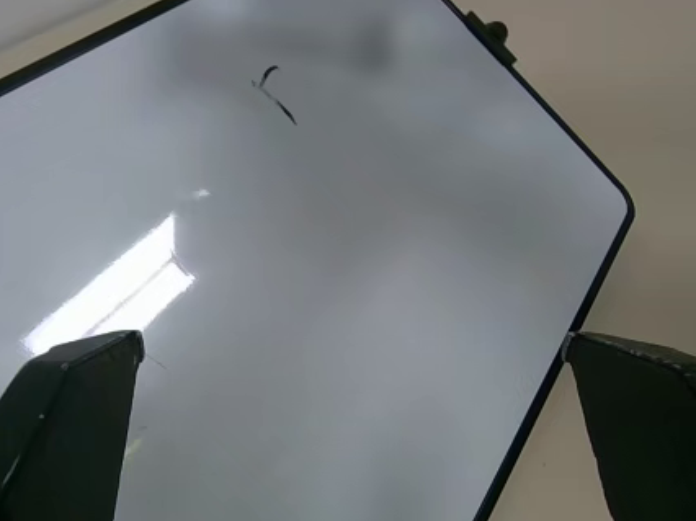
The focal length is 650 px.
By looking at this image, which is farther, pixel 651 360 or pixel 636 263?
pixel 636 263

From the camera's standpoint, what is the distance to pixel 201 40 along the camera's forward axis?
0.232 m

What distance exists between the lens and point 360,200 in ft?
0.775

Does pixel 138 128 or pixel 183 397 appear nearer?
pixel 183 397

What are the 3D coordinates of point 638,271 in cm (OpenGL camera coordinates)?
(13.3, -0.6, -30.5)

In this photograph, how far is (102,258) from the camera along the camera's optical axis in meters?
0.180

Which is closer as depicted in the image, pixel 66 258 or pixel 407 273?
pixel 66 258

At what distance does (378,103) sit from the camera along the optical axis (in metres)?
0.263

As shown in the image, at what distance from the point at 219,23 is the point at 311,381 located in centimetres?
13.7

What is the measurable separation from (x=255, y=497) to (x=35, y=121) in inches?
5.02

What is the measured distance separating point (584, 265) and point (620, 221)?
1.66 inches

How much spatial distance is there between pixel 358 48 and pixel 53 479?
0.237m

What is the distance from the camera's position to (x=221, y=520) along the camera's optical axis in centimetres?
16.5

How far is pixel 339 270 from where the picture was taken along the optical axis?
0.717ft

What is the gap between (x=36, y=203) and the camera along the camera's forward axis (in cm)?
17.7

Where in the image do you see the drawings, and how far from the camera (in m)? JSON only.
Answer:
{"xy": [278, 95], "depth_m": 0.239}

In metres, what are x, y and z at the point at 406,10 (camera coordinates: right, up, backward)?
(0.026, 0.113, -0.298)

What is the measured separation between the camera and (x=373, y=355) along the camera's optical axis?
21.1 cm
